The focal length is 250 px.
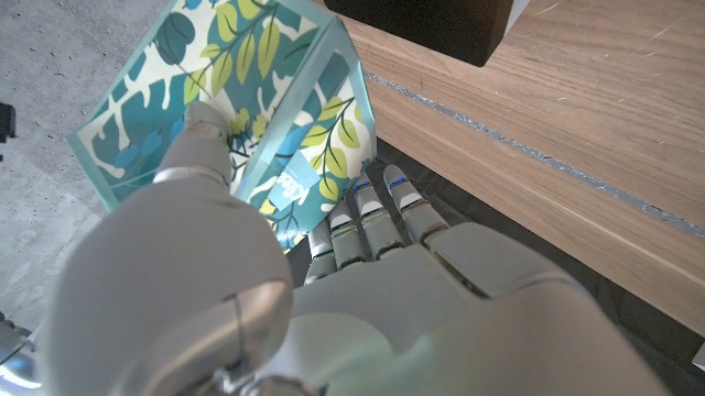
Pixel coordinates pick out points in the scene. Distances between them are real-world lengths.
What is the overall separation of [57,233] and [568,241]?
139.3 cm

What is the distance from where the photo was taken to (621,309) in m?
0.457

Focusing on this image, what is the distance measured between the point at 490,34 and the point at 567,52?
4.51 inches

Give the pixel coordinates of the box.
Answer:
(253, 111)

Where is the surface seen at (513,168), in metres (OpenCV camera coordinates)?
(0.267, -0.051, 0.395)

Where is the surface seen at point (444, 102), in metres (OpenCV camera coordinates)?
(0.151, -0.144, 0.382)

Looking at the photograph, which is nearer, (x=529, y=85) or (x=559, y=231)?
(x=529, y=85)

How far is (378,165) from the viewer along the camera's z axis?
0.706 m

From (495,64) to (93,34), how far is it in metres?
0.943

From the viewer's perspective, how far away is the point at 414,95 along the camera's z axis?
42.1cm

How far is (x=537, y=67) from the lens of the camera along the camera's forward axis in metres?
0.238

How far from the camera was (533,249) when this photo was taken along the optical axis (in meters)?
0.528

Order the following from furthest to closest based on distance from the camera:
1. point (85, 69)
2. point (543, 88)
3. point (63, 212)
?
point (63, 212) > point (85, 69) > point (543, 88)

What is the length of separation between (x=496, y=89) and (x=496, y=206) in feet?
1.073

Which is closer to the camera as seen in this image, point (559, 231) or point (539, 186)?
point (539, 186)

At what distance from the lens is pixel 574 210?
374 millimetres

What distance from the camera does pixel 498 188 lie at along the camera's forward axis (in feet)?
1.566

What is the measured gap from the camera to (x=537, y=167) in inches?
13.96
